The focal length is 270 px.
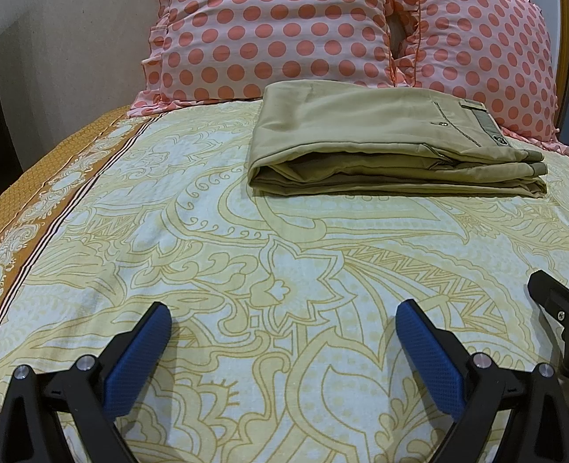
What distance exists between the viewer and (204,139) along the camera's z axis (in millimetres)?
267

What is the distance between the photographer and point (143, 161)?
0.240 metres

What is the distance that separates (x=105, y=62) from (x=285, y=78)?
464 millimetres

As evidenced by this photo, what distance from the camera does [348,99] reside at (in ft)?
0.943

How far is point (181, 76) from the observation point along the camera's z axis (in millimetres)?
376

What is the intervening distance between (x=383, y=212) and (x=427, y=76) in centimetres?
38.7

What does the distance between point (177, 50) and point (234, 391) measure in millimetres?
474

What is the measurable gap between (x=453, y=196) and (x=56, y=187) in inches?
15.49

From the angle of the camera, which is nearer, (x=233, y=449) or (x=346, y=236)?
(x=233, y=449)

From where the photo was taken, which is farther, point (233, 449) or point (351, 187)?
point (351, 187)

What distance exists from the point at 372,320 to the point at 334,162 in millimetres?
110

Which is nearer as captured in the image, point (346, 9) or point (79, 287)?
point (79, 287)

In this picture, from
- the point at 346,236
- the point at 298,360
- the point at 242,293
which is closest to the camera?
the point at 298,360

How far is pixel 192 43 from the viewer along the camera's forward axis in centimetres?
34.5

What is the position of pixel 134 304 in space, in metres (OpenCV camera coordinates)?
(-0.073, 0.036, 0.114)

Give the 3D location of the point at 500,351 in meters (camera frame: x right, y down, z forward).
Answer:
(0.103, 0.057, 0.088)

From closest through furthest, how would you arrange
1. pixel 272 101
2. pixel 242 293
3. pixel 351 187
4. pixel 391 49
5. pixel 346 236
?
pixel 242 293 → pixel 346 236 → pixel 351 187 → pixel 272 101 → pixel 391 49

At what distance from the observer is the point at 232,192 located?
18.6 centimetres

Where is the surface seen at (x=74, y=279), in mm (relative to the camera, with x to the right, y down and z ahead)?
(-123, 28, 121)

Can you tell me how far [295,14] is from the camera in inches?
12.99

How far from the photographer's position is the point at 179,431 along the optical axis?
7.4 cm

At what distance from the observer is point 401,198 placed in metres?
0.183
